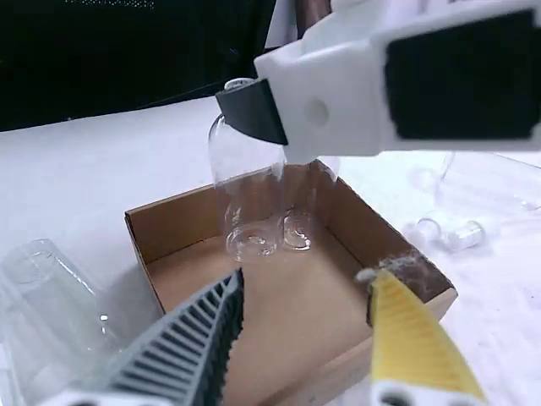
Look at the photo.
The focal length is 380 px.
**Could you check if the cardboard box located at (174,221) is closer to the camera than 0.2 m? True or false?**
False.

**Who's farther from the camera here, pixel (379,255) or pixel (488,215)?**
Pixel (488,215).

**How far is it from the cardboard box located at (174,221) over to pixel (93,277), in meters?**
0.072 m.

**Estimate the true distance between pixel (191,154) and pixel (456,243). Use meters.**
0.269 m.

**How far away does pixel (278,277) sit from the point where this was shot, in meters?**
0.293 m.

